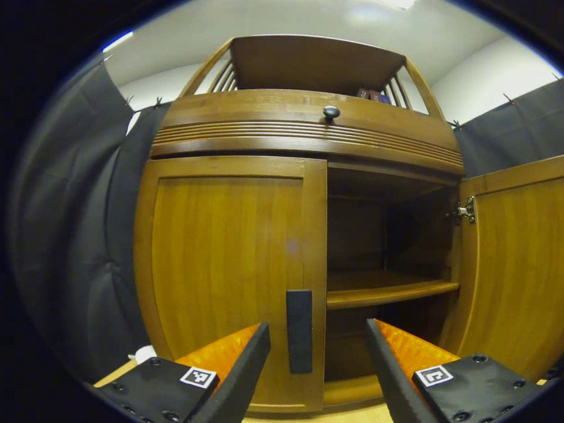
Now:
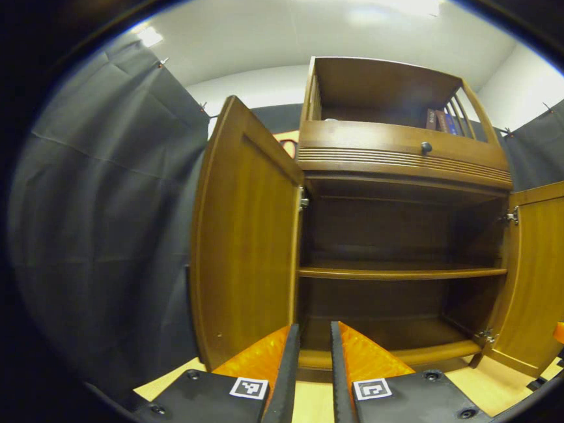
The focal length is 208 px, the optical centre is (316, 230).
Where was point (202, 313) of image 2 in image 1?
moved
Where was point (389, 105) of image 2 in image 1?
[315, 89]
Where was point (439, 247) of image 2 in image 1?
[368, 253]
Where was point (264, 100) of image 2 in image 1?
hidden
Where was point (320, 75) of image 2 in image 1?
[237, 57]
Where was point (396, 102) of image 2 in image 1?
[323, 84]
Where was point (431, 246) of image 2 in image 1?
[357, 251]
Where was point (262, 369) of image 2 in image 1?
on the gripper
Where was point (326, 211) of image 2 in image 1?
hidden
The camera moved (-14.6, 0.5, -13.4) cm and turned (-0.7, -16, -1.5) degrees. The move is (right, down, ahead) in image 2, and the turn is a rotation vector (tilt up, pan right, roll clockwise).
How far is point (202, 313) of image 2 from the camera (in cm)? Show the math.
Match in image 1: it moved, so can't triangulate
Depth by eye ≈ 12.7 cm
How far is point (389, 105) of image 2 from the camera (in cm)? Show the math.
Match in image 1: (315, 89)
Lens distortion: too large to triangulate
Depth by eye ≈ 76.5 cm
